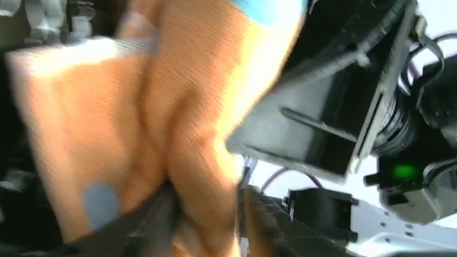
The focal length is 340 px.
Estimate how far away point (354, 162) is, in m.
0.169
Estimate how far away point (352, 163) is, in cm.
16.8
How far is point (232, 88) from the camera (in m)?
0.118
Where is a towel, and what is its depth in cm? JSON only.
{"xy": [131, 112], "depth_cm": 12.4}
